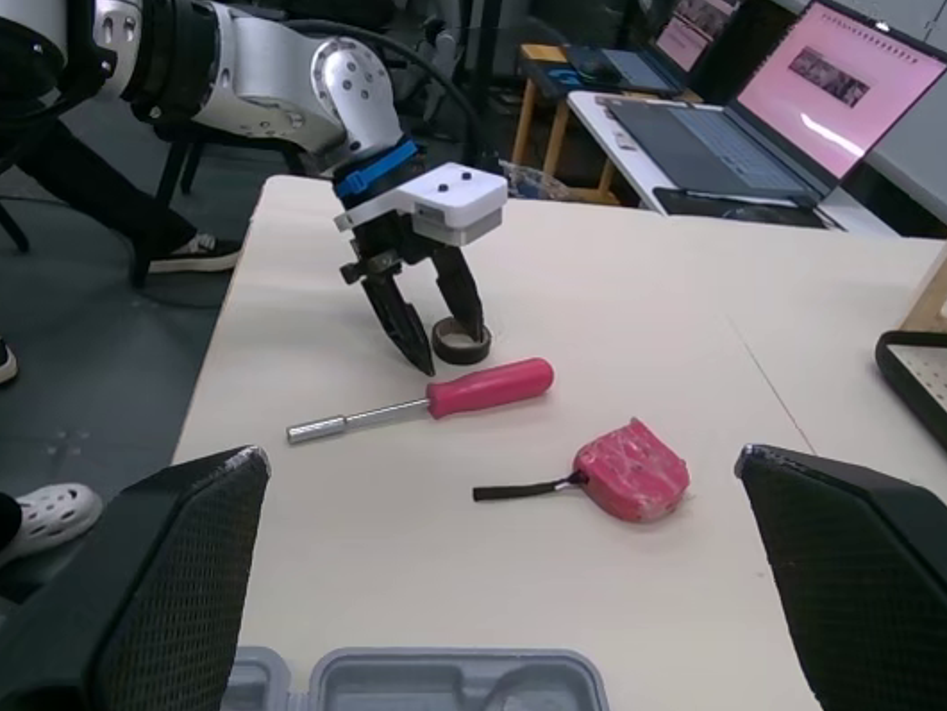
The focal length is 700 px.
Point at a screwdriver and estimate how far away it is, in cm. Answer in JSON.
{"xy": [510, 383], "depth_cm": 43.3}
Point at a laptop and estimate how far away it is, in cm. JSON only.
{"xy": [842, 77], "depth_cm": 118.4}
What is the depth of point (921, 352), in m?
0.538
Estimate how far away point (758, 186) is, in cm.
115.6
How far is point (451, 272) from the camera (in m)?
0.446
